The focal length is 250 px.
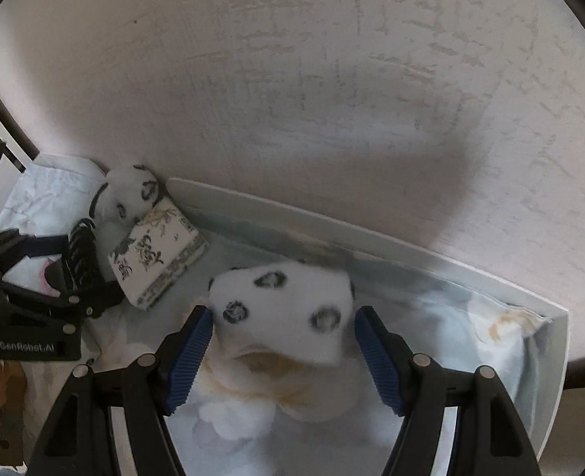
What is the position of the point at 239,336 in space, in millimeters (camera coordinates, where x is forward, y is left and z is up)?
(105, 24, -45)

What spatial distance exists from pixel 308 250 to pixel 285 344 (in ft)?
0.17

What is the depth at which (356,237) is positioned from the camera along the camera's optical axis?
0.12 m

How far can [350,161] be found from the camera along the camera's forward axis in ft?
0.28

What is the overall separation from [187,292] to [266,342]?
0.07 meters

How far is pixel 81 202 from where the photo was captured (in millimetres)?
187

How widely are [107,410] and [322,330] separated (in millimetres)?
92

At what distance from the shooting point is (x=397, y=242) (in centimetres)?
10.8

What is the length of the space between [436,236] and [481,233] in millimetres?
22

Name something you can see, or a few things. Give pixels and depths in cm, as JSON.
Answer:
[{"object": "rolled white panda-print sock", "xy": [282, 314], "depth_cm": 10.3}]

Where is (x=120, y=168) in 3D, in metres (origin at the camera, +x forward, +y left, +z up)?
(0.141, 0.121, 0.050)

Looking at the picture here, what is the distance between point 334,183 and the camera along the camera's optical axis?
0.317 feet

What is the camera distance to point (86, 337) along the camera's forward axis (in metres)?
0.12

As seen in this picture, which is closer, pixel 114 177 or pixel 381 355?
pixel 381 355

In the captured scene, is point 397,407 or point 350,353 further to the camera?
point 350,353

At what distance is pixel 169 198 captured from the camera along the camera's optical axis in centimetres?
15.4

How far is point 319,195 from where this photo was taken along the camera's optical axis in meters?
0.11

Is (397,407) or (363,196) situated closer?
(397,407)
